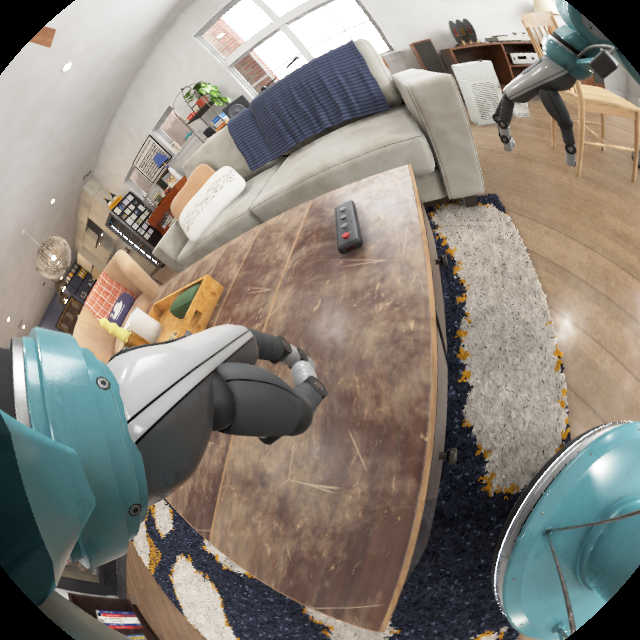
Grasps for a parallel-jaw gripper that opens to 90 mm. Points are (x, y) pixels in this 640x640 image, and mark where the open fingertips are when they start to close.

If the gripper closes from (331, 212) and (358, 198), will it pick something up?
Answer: No

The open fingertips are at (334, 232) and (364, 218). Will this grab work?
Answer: Yes

